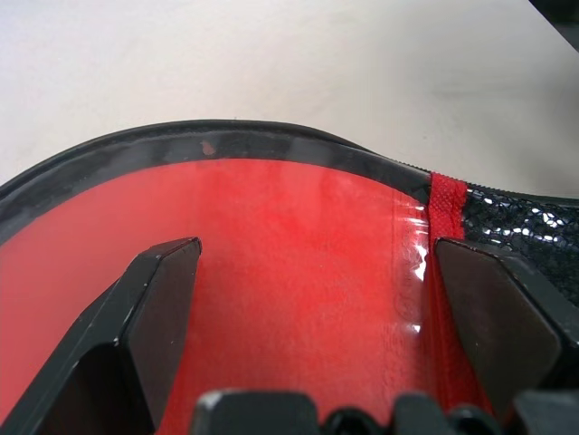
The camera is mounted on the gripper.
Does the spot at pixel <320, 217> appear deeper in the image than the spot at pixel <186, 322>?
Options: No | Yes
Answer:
Yes
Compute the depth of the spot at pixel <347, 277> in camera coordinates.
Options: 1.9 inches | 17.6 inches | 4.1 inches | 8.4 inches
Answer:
4.1 inches
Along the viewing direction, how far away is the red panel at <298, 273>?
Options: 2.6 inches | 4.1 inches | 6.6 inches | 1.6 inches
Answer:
4.1 inches
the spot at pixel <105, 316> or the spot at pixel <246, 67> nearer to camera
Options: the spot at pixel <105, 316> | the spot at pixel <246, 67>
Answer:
the spot at pixel <105, 316>
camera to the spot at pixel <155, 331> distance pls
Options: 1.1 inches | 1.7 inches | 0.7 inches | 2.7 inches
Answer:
2.7 inches
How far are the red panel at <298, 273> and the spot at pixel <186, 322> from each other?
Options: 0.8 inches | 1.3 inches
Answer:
1.3 inches
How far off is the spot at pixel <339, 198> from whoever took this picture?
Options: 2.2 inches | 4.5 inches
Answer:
4.5 inches
